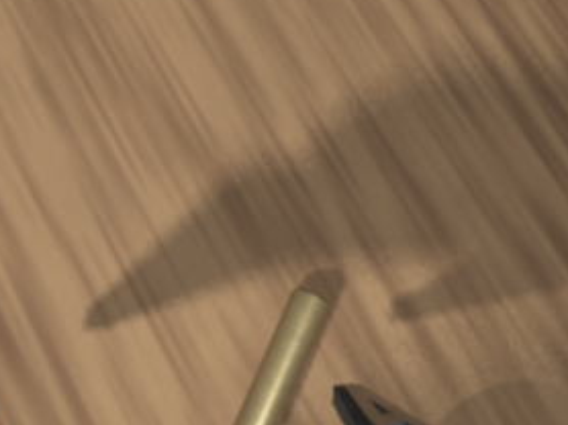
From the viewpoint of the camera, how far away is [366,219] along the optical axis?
17.3 centimetres

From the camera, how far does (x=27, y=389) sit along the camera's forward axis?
5.68 inches

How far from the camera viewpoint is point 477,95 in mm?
190

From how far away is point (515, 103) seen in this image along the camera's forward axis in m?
0.191

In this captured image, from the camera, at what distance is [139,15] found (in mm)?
178

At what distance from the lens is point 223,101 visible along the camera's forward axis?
0.175 metres

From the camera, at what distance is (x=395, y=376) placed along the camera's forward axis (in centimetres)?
16.3

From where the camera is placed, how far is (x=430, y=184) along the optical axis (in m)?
0.179
